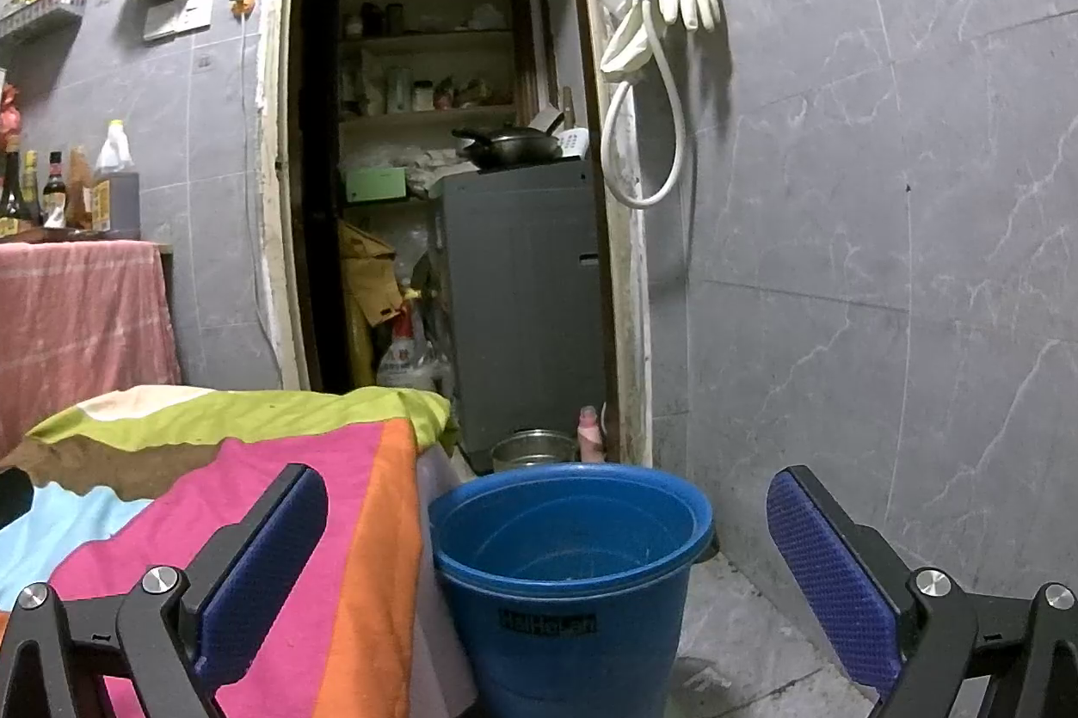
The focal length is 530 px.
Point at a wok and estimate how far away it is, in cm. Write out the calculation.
Position in the image: (512, 142)
Edges: (458, 150), (561, 147)
Span in pixels = sqrt((561 - 458)^2 + (150 - 147)^2) = 103 px
Physical span ≈ 32.9 cm
Depth = focal length * physical span / span in pixels = 530 * 32.9 / 103 = 169.3 cm
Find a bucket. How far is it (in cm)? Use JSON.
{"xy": [572, 602], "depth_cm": 33.4}
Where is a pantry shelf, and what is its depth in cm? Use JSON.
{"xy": [426, 43], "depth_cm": 212.2}
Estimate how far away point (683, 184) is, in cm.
104.3
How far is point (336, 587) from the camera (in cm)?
25.4
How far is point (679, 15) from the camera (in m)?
0.775
